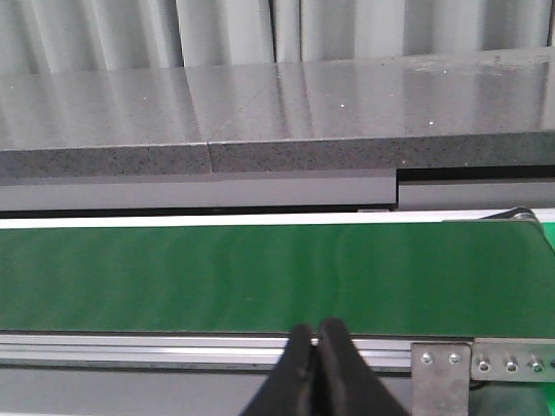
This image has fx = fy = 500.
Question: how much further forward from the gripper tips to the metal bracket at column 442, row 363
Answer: 0.14 metres

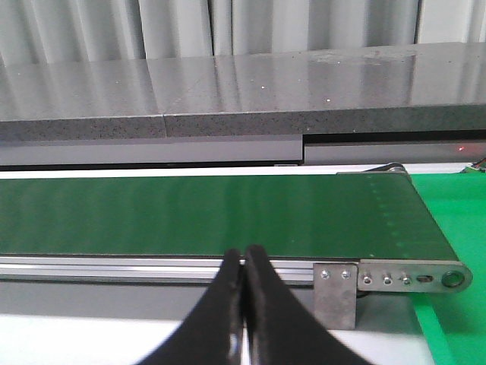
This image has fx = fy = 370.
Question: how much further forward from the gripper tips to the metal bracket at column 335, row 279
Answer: 0.14 metres

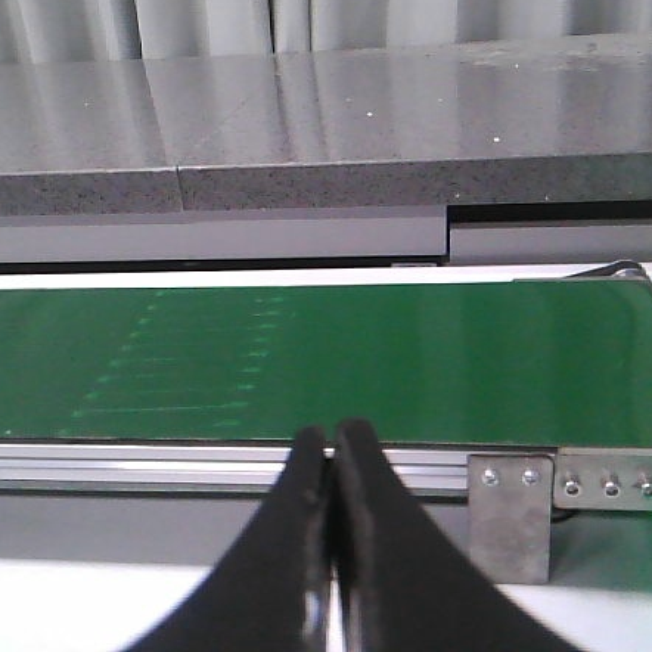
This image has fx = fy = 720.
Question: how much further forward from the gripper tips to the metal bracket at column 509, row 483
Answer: 0.14 metres

